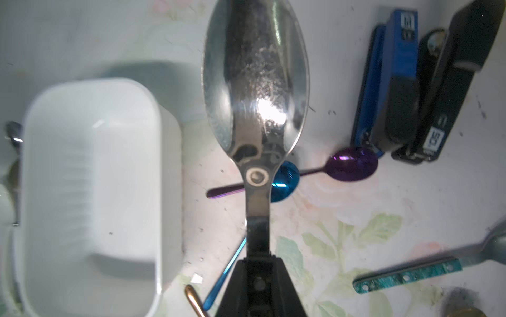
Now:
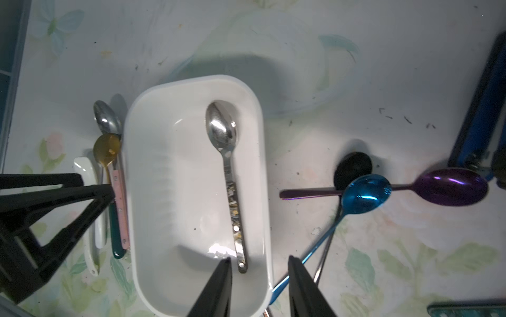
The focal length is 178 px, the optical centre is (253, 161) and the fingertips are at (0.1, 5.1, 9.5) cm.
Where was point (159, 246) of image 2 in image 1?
[63, 250]
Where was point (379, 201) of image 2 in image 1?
[289, 187]
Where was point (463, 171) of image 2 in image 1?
[358, 148]
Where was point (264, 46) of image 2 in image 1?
[178, 53]
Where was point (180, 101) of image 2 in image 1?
[88, 102]
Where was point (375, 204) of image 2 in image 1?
[286, 190]
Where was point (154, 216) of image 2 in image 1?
[61, 216]
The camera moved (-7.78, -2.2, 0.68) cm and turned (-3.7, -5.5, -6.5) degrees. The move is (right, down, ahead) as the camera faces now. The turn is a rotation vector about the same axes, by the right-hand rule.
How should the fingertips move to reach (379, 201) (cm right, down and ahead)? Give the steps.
Same point in image 1: (289, 187)
Lens distortion: small
Corrected for the turn = (289, 187) rotated by (3.7, 5.5, 6.5) degrees = (304, 181)
Disparity in x = 304 − 379 = -75 px
Pixels from centre = 304 − 253 = 51 px
Depth = (focal length × move right − pixels from centre × move ahead) ÷ disparity = (178 × (-7.78) − 51 × 0.68) ÷ (-75) = (-1384.84 − 34.68) ÷ (-75) = -1419.52 ÷ (-75) = 18.9 cm
Right of the camera ≈ 13.5 cm
Down from the camera ≈ 3.9 cm
Offset = (right, down, depth) − fingertips = (13.5, 3.9, 18.9) − (0.1, 5.1, 9.5) = (13.4, -1.2, 9.4) cm
Between the fingers? no
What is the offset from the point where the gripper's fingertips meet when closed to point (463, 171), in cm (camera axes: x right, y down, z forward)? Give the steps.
Same point in image 1: (358, 148)
Lens distortion: small
Corrected for the turn = (358, 148) rotated by (3.7, 5.5, 6.5) degrees = (385, 149)
Disparity in x = 385 − 463 = -78 px
Pixels from centre = 385 − 253 = 132 px
Depth = (focal length × move right − pixels from centre × move ahead) ÷ disparity = (178 × (-7.78) − 132 × 0.68) ÷ (-78) = (-1384.84 − 89.76) ÷ (-78) = -1474.6 ÷ (-78) = 18.9 cm
Right of the camera = (x − centre x) × depth ÷ focal length = (463 − 253) × 18.9 ÷ 178 = 22.3 cm
Down from the camera = (y − centre y) × depth ÷ focal length = (171 − 161) × 18.9 ÷ 178 = 1.1 cm
Offset = (right, down, depth) − fingertips = (22.3, 1.1, 18.9) − (0.1, 5.1, 9.5) = (22.2, -4.0, 9.4) cm
Between the fingers? no
